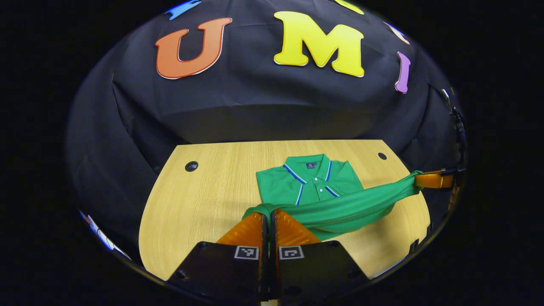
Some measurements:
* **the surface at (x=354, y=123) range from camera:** 50 cm.
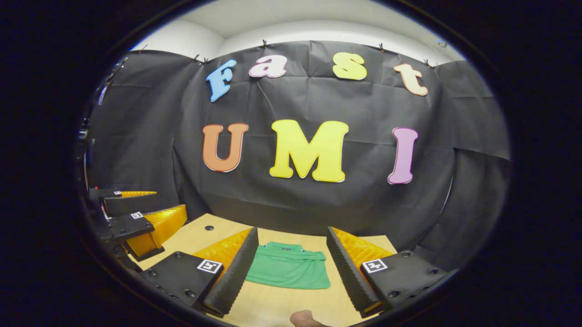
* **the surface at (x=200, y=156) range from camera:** 80 cm.
